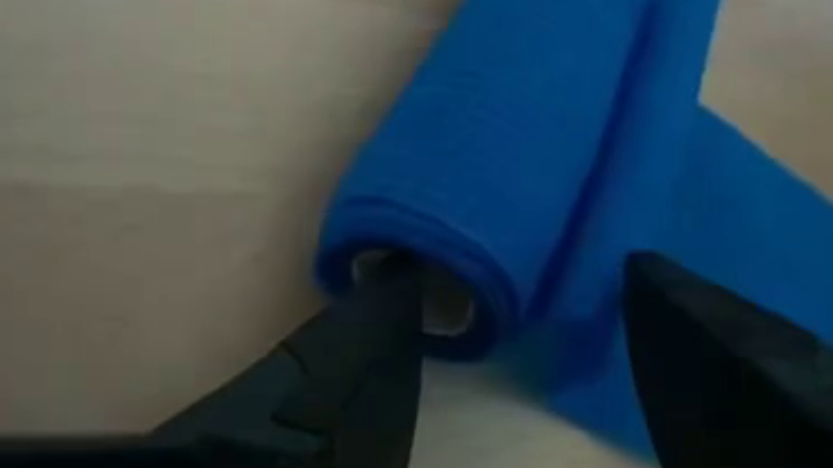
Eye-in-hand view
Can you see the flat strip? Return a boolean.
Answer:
true
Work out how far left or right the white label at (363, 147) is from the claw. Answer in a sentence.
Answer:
This image doesn't seem to have a white label in it.
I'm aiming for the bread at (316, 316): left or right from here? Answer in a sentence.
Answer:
No bread in view, so I can't say.
